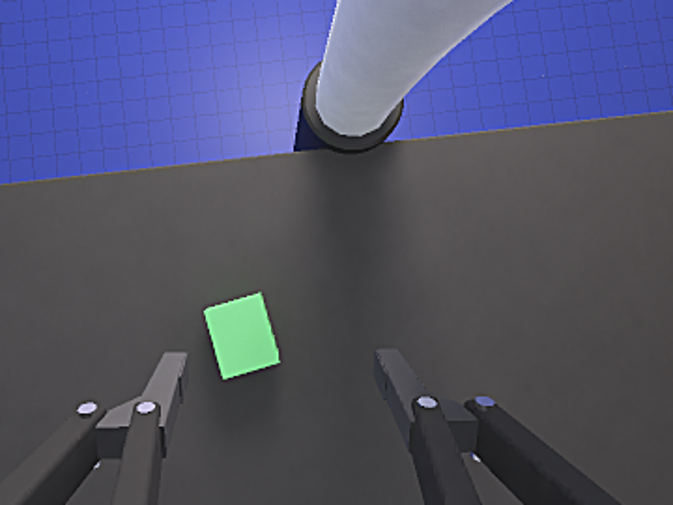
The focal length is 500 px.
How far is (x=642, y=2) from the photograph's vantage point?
1.353 m

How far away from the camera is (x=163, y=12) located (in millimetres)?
1195

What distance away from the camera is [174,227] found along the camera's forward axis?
17.21 inches

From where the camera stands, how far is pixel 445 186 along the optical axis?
0.471 metres

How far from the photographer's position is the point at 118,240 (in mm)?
430

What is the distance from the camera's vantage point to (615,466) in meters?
0.480

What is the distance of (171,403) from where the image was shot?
0.134 metres

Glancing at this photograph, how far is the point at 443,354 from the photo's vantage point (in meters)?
0.464

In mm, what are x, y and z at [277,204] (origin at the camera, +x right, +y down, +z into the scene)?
(-57, -43, 450)

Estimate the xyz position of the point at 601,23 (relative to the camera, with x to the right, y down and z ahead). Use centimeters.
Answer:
(63.9, -57.1, 133.7)
